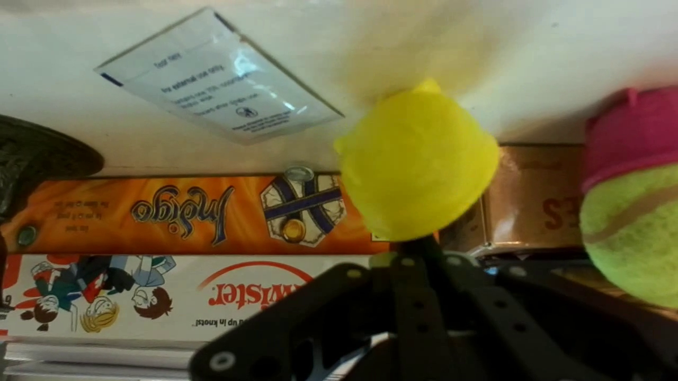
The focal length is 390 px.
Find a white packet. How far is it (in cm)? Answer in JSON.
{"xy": [217, 90], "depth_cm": 15.2}
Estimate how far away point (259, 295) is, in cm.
22.1
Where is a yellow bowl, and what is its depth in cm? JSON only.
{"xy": [419, 164], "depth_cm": 14.2}
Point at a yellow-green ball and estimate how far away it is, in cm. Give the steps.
Pixel: (635, 248)
Edges: (629, 173), (629, 293)
Apparent size = 293 - 173 = 120 px
Actual size ~ 4.7 cm
Distance = focal length * actual size / apparent size = 390 * 4.7 / 120 = 15.3 cm
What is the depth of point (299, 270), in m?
0.222
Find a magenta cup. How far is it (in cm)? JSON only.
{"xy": [632, 135], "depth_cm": 15.0}
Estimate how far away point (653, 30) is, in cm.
12.0
